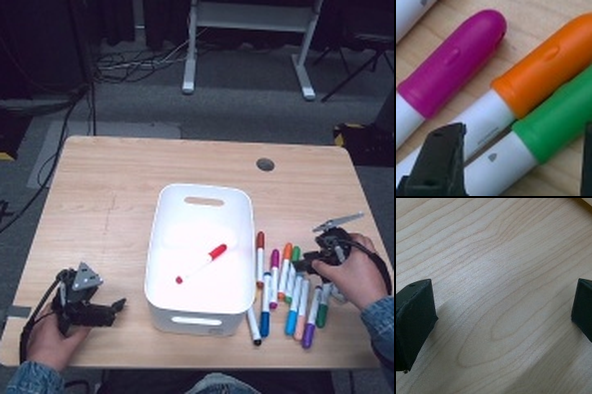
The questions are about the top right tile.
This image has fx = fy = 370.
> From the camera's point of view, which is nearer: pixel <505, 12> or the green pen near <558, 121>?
green pen near <558, 121>
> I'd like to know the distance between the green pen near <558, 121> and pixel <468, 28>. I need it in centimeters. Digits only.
5
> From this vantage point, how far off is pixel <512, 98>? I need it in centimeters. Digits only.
13
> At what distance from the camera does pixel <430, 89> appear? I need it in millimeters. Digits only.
132
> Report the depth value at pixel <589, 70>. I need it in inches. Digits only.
5
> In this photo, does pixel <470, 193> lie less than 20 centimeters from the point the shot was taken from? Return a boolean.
true
